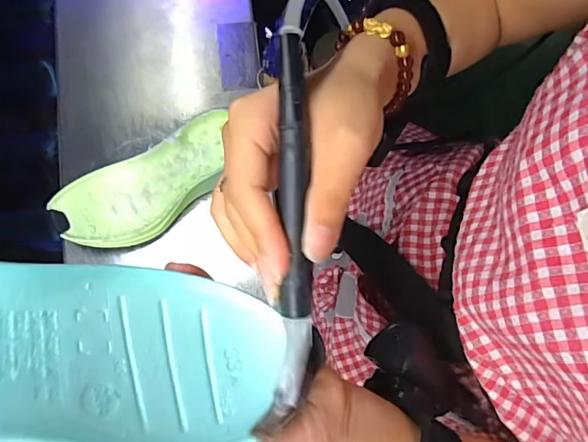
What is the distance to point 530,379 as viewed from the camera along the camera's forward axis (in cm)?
25.7

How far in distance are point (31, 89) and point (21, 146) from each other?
9.2cm

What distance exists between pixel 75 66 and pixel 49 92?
9.4cm

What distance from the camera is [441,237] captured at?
0.364 meters

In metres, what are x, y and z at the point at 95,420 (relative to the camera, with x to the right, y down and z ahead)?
(-0.074, 0.074, 0.169)

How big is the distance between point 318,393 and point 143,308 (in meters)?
0.092

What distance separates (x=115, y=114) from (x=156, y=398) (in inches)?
16.95

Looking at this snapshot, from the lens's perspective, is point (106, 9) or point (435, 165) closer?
point (435, 165)

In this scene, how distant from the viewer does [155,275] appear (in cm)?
21.9

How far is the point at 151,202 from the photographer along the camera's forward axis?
493 millimetres

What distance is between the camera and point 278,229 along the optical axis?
19.0 centimetres

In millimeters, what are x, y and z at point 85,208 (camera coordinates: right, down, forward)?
(-220, -13, 482)

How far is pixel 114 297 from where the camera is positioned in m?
0.206

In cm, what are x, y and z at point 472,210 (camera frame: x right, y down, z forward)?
(12.5, -0.8, 31.9)

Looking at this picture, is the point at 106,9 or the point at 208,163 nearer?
the point at 208,163

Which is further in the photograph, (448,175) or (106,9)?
(106,9)

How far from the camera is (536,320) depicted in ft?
0.743

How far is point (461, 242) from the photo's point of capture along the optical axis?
30.8cm

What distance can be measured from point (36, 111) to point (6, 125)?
47mm

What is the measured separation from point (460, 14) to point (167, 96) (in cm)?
34.7

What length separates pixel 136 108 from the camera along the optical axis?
1.761ft

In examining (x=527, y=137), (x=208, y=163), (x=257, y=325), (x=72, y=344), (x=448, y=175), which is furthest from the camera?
(x=208, y=163)

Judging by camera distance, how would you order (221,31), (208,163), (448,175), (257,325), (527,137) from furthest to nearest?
1. (221,31)
2. (208,163)
3. (448,175)
4. (527,137)
5. (257,325)
